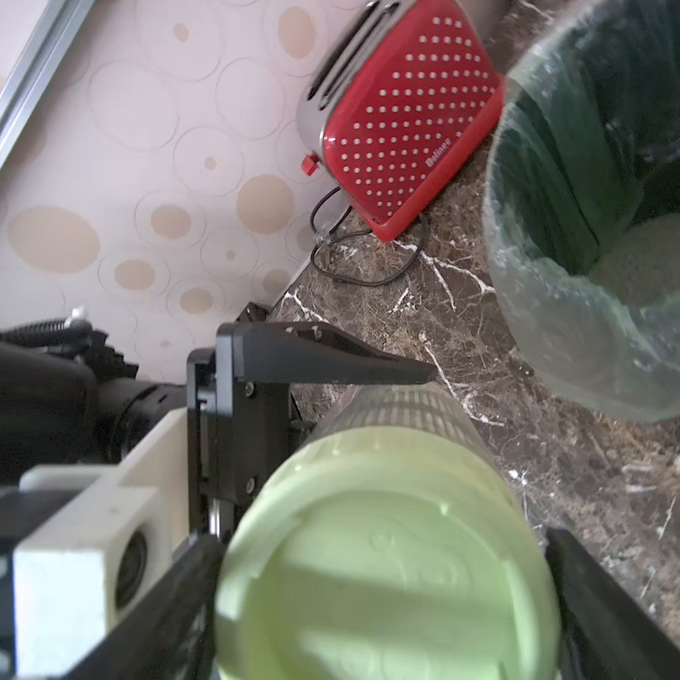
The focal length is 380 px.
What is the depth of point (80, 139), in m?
0.511
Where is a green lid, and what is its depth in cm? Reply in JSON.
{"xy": [383, 577], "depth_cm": 8.3}
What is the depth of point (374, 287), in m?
0.608
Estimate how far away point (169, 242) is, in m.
0.647
